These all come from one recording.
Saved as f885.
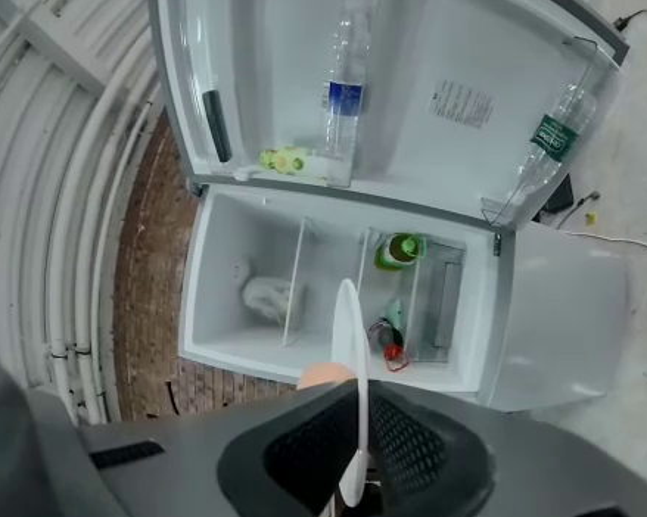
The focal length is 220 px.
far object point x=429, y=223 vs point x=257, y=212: Point x=257, y=212
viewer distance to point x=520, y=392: 0.368 meters
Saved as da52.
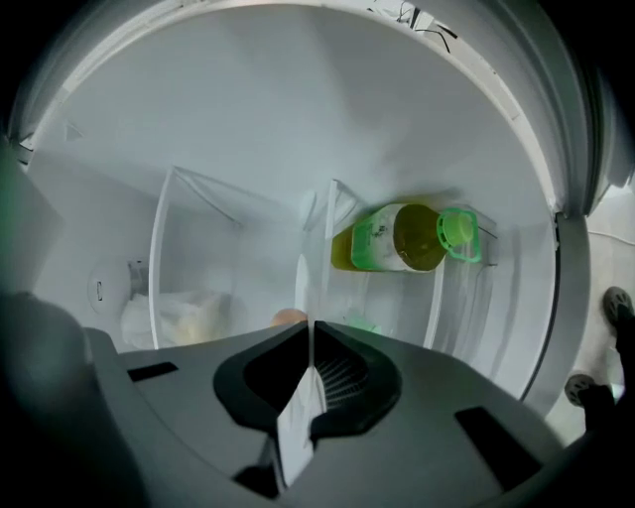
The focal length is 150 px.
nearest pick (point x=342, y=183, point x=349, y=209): Point x=342, y=183
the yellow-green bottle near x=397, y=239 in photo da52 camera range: 0.155 meters
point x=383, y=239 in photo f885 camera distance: 0.765 meters
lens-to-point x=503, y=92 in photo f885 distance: 0.224 meters
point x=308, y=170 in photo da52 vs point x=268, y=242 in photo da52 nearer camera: Point x=308, y=170 in photo da52
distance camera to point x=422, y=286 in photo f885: 0.622 meters
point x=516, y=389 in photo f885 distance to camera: 0.371 meters
